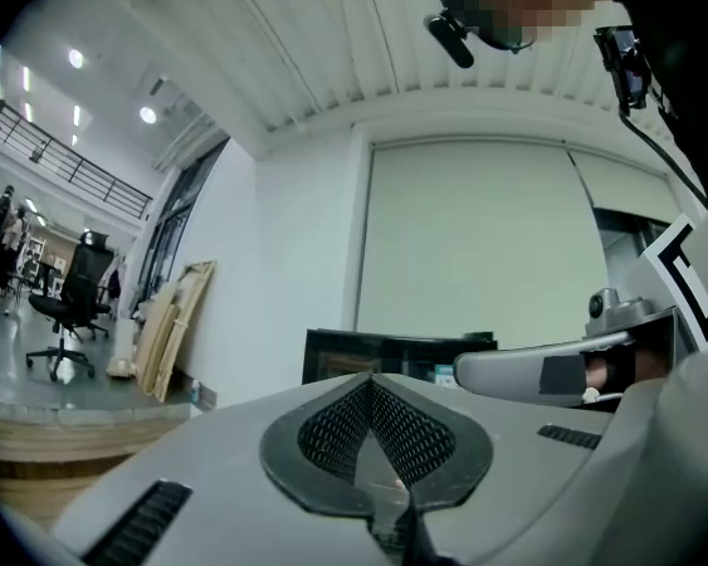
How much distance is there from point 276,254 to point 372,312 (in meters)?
0.753

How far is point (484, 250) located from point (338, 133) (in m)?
1.496

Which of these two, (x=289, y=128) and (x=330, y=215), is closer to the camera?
(x=330, y=215)

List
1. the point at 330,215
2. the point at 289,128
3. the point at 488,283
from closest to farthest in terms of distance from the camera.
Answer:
the point at 488,283 → the point at 330,215 → the point at 289,128

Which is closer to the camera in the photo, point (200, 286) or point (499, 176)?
point (499, 176)

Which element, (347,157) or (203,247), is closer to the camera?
(347,157)

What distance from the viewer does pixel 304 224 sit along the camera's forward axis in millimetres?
1223

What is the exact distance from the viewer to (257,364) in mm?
1077

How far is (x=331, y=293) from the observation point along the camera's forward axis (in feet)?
3.368

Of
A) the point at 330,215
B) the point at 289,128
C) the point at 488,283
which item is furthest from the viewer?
the point at 289,128

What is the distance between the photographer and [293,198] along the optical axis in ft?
4.380

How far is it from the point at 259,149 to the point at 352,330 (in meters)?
2.003

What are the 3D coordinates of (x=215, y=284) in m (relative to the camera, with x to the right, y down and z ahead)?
(-1.148, 0.017, 1.390)

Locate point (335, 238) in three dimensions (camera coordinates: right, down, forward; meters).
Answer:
(-0.114, -0.267, 1.114)

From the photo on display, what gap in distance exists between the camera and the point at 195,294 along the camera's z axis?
1335 mm

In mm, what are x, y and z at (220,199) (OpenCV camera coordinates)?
(-1461, -907, 1747)

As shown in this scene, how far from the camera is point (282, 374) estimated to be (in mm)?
1005

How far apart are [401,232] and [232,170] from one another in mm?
2154

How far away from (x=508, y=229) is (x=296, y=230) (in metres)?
1.367

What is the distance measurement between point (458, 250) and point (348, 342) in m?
0.933

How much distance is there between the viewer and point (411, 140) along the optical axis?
4.367 ft

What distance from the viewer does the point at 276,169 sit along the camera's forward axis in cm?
153.3

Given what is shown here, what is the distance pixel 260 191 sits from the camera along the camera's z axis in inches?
59.21
